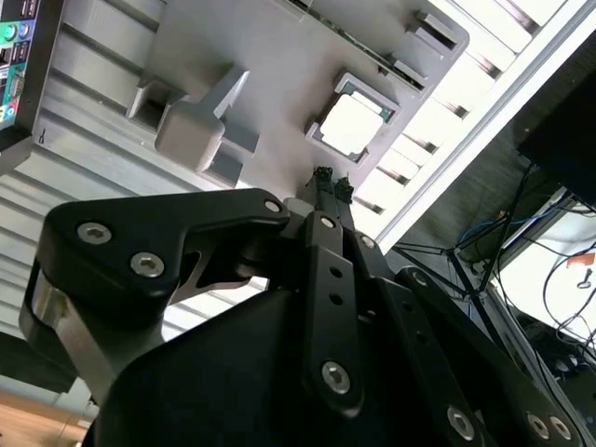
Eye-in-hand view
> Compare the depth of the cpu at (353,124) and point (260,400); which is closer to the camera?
The nearer one is point (260,400).
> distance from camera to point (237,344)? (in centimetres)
The depth is 7.0 centimetres.
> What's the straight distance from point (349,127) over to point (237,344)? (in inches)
~10.6 inches
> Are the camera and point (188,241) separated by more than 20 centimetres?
Nope.
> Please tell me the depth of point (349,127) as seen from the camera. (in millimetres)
Point (349,127) sits about 312 millimetres away.
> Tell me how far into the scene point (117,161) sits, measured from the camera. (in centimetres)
Depth: 35.6 centimetres.
